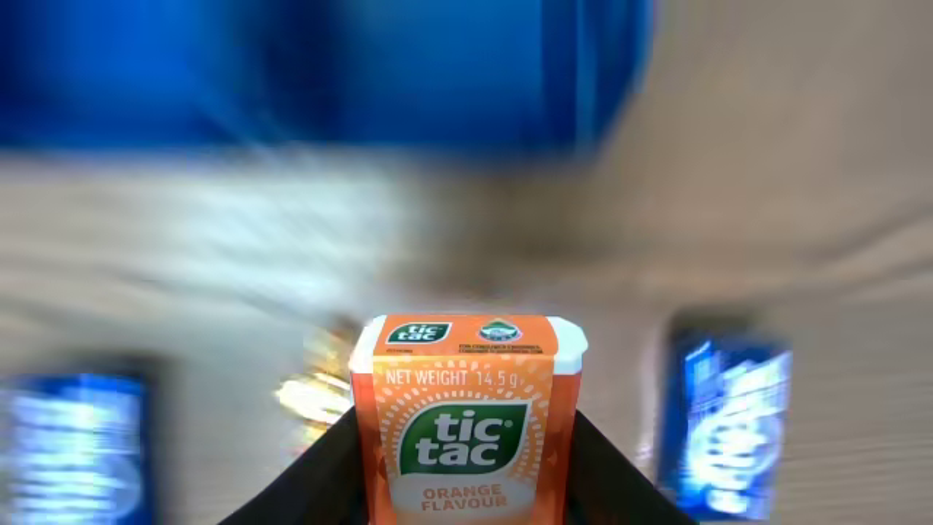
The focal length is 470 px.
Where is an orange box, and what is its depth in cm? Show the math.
Location: (464, 378)
Opposite edges: (359, 420), (572, 420)
Size in pixels = 572 - 359 = 213 px
Actual size ≈ 3.4 cm
Distance = focal length × actual size / size in pixels = 470 × 3.4 / 213 = 7.5 cm
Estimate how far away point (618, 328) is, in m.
0.201
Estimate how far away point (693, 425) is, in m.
0.182
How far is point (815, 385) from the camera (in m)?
0.212
